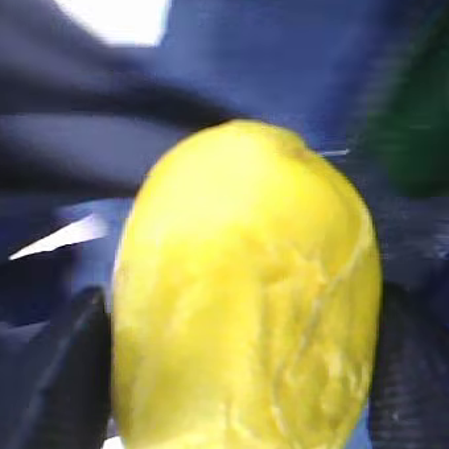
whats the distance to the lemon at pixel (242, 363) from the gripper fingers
0.027 meters.
